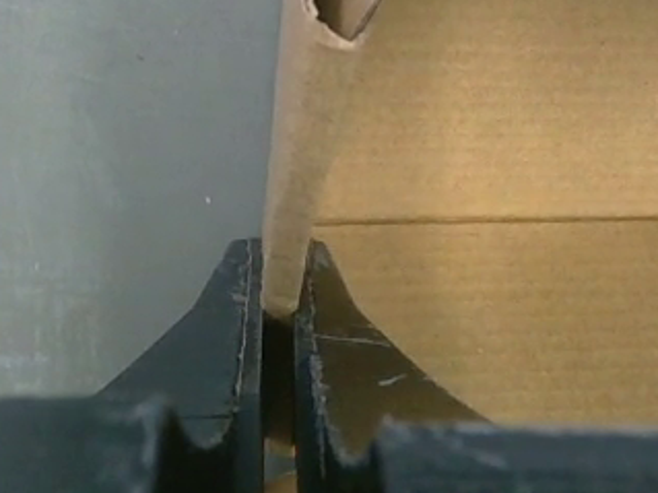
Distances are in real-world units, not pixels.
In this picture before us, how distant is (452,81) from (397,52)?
13 millimetres

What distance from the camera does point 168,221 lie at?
0.565 ft

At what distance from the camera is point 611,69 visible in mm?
150

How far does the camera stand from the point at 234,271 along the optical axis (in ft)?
0.416

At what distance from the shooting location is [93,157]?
17.1cm

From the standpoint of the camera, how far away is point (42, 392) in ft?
0.544

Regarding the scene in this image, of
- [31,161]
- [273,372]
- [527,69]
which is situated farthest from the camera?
[31,161]

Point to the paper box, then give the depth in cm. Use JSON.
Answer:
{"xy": [597, 137], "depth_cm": 16.0}

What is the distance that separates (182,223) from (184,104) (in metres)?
0.027

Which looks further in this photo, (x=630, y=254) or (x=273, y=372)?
(x=630, y=254)

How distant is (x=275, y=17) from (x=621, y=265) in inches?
3.59

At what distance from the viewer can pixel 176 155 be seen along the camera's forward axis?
174mm

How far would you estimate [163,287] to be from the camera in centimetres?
17.1

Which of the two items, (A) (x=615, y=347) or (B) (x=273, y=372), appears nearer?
(B) (x=273, y=372)

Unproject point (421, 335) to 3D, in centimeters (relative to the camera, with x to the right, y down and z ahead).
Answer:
(1.7, 1.7, 15.8)

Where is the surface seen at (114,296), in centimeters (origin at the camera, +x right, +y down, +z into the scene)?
(-4.5, 1.0, 17.0)

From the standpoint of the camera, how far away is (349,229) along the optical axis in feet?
0.536

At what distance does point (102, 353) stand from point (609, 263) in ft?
0.347
